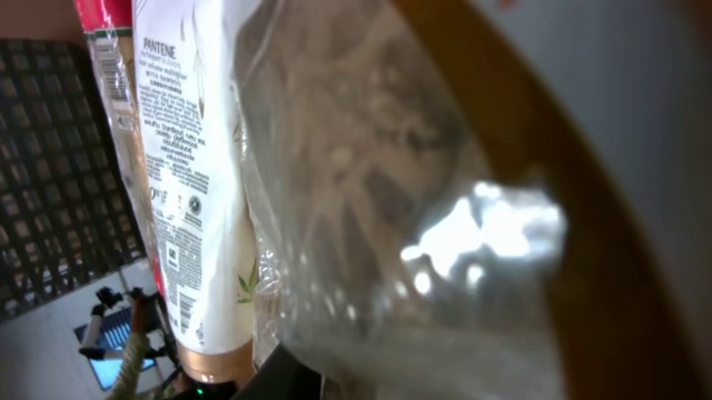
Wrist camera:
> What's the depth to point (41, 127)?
0.490 m.
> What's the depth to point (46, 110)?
0.492 m.
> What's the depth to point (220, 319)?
0.178 m.
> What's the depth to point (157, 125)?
0.145 m.
